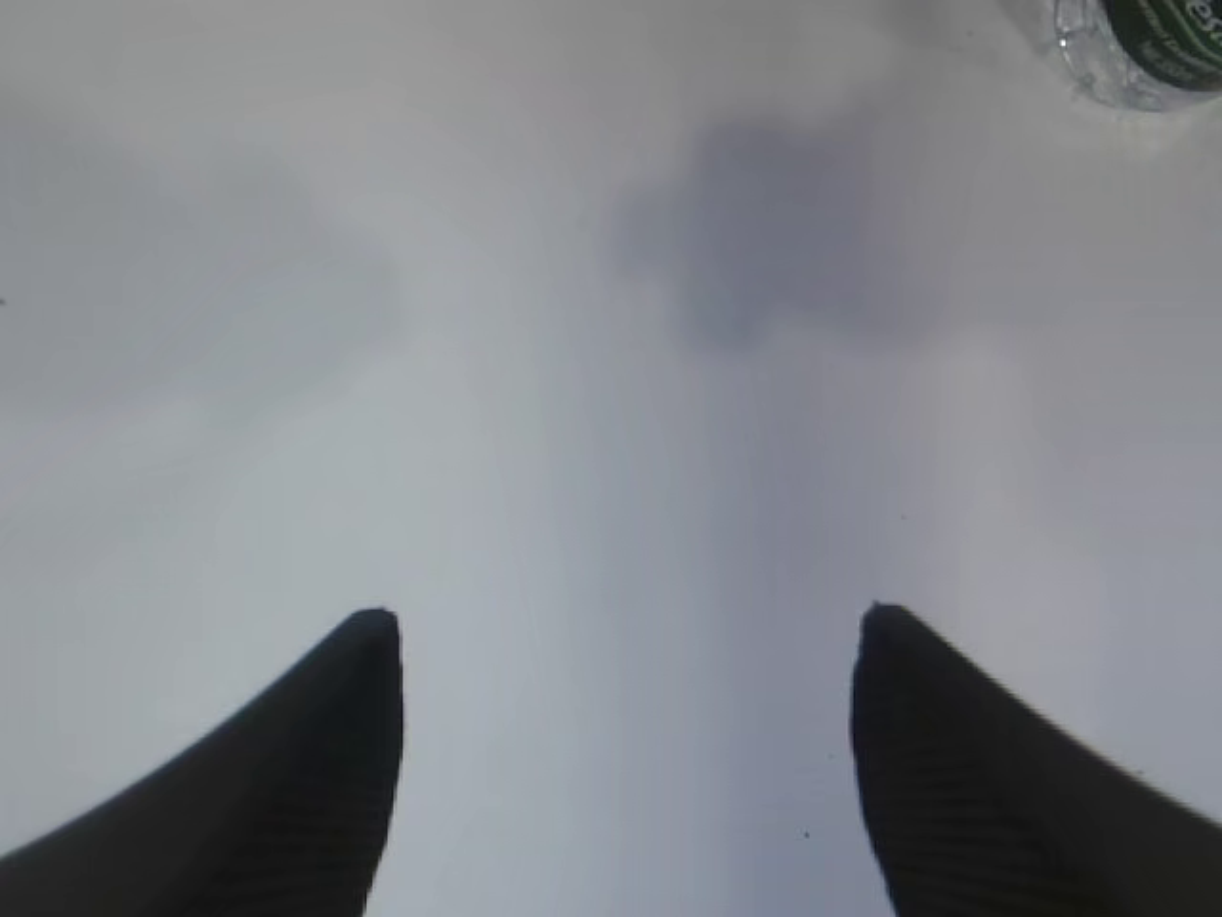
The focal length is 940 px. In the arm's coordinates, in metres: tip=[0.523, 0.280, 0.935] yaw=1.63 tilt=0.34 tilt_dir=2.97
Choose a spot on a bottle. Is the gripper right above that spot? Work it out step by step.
Bottle: at (1148, 56)
Going straight down, the gripper lands at: (578, 512)
Error right in the image ≈ 0.150 m
Error up in the image ≈ 0.126 m
Image right, in the arm's axes = (cos(yaw), sin(yaw)) = (cos(1.63), sin(1.63)) = (-0.059, 0.998)
Image up, in the arm's axes = (-sin(yaw), cos(yaw)) = (-0.998, -0.059)
Move = error right · image right + error up · image up = 0.150 · (-0.059, 0.998) + 0.126 · (-0.998, -0.059) = (-0.135, 0.142) m
Goal = tip + move = (0.523, 0.280) + (-0.135, 0.142) = (0.388, 0.422) m
Length of the move = √((-0.135)² + 0.142²) = 0.196 m
Lined up (within 0.02 m)? 0.196 ≥ 0.02, so no
